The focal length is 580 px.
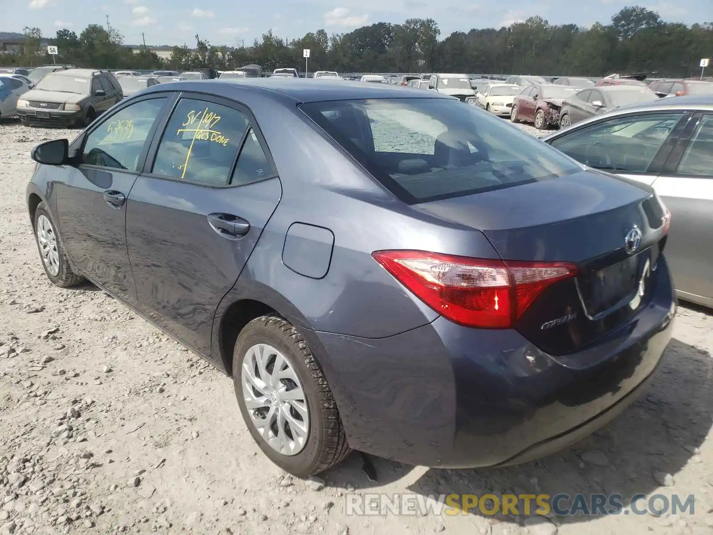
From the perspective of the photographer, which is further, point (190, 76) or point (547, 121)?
point (190, 76)

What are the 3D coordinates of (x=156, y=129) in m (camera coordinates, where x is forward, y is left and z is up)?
(3.28, 1.14, 0.78)

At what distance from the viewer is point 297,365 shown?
7.55ft

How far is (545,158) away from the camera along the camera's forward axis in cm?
283

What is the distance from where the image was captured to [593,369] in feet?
6.70

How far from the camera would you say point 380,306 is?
199 centimetres

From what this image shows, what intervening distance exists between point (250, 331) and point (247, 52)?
7774 cm

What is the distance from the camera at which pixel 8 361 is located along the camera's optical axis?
364cm

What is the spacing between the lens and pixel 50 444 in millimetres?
2830

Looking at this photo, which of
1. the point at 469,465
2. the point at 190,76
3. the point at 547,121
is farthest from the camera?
the point at 190,76

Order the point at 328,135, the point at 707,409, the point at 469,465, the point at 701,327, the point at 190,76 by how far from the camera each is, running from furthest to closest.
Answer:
1. the point at 190,76
2. the point at 701,327
3. the point at 707,409
4. the point at 328,135
5. the point at 469,465

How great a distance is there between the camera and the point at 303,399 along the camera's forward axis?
2.35 m

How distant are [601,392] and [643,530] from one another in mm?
669

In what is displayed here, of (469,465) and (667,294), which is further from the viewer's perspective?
(667,294)

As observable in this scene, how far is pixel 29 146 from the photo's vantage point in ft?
45.6

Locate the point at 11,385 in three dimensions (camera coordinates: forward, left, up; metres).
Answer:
(3.36, 2.01, -0.69)

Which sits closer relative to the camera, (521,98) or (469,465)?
(469,465)

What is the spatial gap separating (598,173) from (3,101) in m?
21.1

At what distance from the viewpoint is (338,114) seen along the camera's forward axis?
2600mm

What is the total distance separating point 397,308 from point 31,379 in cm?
260

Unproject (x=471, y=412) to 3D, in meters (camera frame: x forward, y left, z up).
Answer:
(1.91, -0.38, -0.48)

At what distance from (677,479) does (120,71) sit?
44452 millimetres

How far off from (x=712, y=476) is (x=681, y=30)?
3219 inches
